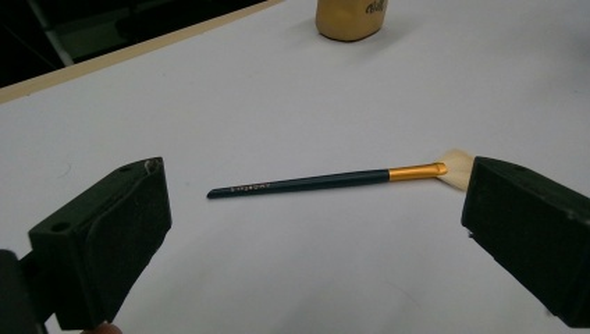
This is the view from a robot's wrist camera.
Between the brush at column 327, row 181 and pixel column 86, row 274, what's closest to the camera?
pixel column 86, row 274
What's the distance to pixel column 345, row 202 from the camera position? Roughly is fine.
about 18 centimetres
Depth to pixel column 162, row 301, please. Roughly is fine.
about 14 centimetres
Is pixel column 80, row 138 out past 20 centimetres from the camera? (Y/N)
Y
